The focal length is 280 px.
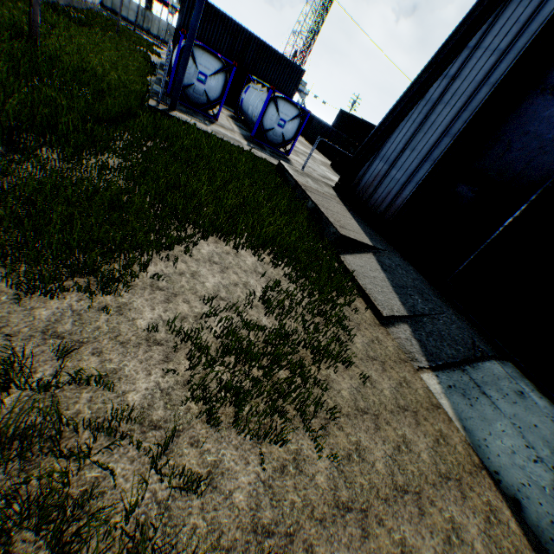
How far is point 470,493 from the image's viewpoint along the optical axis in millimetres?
3971

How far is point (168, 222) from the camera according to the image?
533cm

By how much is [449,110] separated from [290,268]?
9.04m

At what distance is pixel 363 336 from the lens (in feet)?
19.3

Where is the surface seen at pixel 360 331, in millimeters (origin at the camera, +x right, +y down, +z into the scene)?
(1812, 1173, 6008)

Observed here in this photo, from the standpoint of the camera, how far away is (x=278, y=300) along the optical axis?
4969 mm

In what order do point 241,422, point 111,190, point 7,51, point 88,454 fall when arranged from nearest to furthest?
1. point 88,454
2. point 241,422
3. point 111,190
4. point 7,51

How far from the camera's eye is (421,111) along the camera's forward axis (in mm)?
11125

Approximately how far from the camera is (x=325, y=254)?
7.88 metres

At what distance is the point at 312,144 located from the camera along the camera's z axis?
122ft

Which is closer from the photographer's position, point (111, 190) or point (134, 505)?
point (134, 505)

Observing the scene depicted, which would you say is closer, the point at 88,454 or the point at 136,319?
the point at 88,454

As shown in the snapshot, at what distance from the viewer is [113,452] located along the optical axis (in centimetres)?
242

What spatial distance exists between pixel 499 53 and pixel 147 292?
12.8 m

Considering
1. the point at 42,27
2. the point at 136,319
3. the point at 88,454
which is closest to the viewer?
the point at 88,454

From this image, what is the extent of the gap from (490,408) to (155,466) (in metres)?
6.17

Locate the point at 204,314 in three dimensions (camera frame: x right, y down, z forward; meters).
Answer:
(-1.09, 0.57, 4.19)

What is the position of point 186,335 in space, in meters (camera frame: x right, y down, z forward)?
(-1.18, 0.76, 3.61)

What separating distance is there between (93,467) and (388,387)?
442cm

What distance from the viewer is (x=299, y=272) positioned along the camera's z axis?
646 centimetres

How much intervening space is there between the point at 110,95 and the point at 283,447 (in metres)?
12.4

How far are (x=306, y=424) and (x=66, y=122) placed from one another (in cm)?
783

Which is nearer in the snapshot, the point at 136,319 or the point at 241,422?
the point at 241,422
